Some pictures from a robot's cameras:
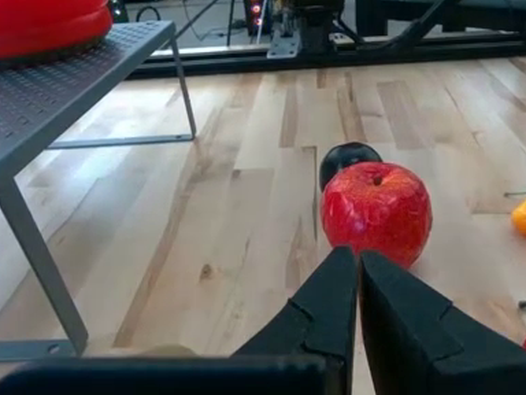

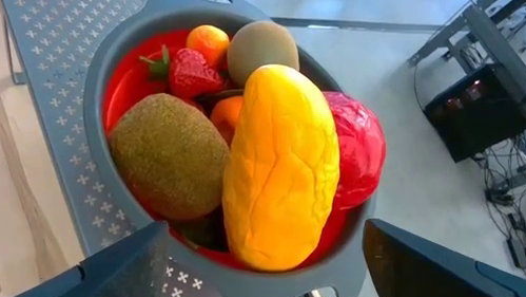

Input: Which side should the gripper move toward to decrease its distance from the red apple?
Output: Right
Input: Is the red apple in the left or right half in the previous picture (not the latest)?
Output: Right
